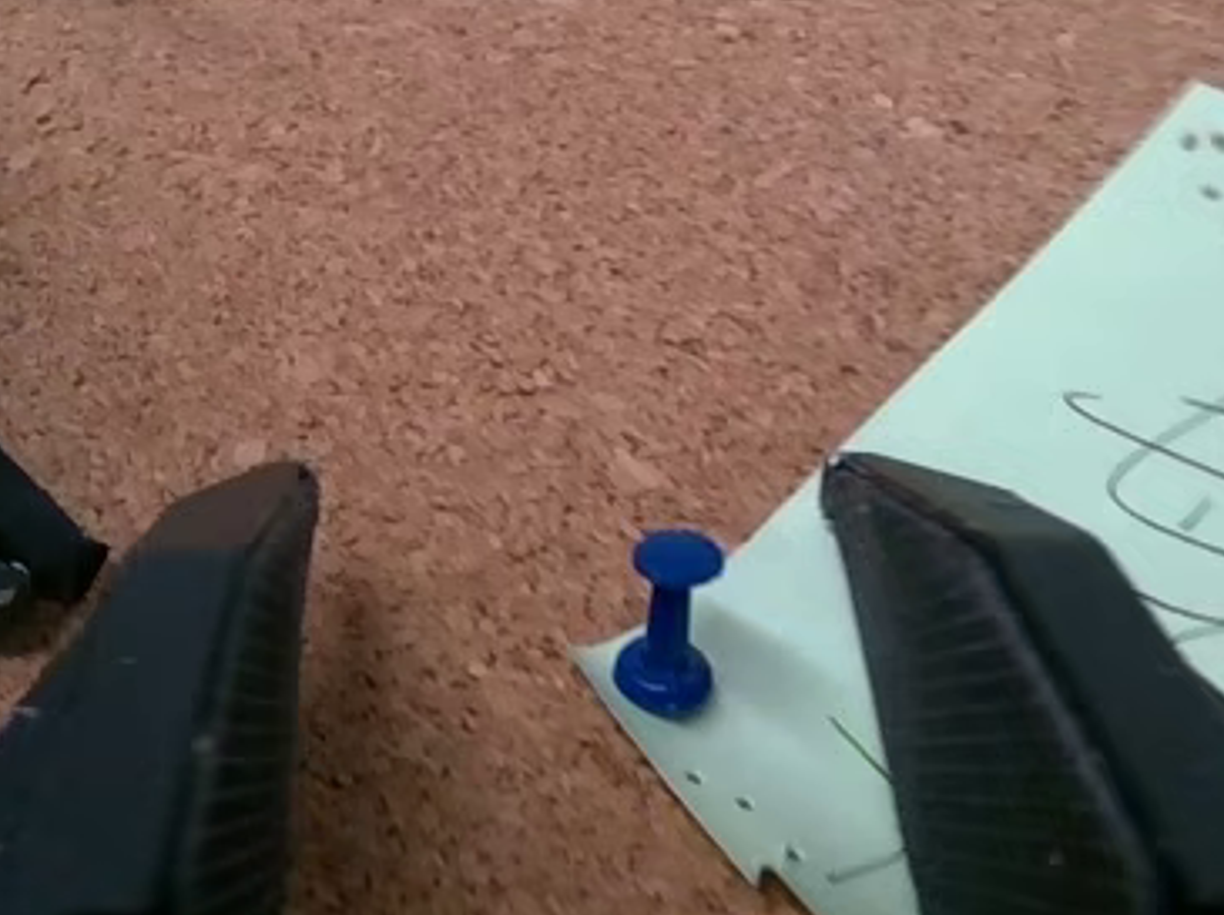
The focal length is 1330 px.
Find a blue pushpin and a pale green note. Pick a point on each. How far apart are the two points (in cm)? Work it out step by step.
Blue pushpin: at (669, 621), depth ≈ 9.7 cm
Pale green note: at (1215, 454), depth ≈ 11.3 cm
Gap across the image ≈ 5.1 cm
Depth gap = 11.3 - 9.7 = 1.6 cm
Straight-line distance = √(gap across the image² + depth gap²) = √(5.1² + 1.6²) = 5.3 cm
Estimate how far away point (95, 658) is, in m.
0.078
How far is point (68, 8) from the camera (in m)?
0.188
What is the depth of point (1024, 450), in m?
0.115
